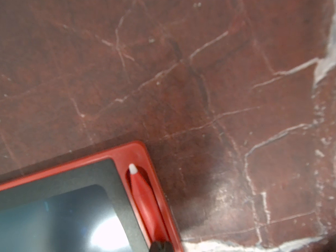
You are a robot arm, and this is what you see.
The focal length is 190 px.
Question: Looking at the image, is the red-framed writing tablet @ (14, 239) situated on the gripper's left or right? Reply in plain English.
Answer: In this image, the red-framed writing tablet @ (14, 239) sits on the gripper's left.

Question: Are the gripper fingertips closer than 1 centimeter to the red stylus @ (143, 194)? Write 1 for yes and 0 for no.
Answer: 0

